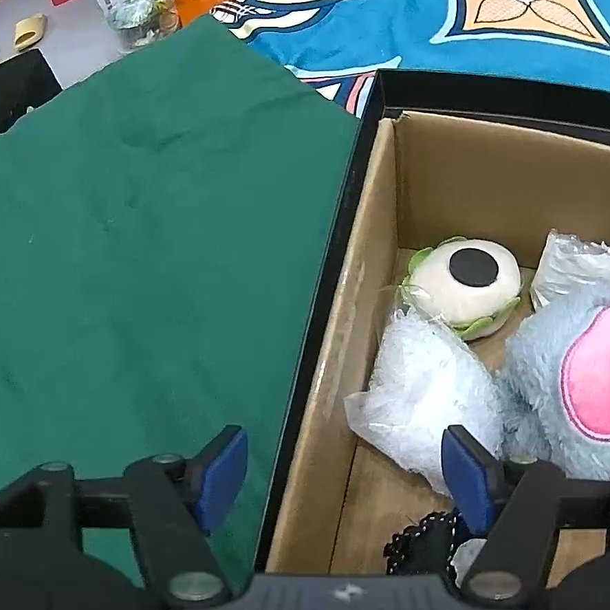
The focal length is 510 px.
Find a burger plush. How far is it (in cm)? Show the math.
Pixel: (467, 281)
Opposite edges: (419, 250), (511, 311)
Span in the image = √((511 − 419)² + (311 − 250)²) = 110 px
Physical span ≈ 5.3 cm
Distance = focal length × physical span / span in the image = 510 × 5.3 / 110 = 24.6 cm
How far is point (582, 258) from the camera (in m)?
0.210
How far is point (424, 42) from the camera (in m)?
0.372
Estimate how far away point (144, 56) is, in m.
0.410
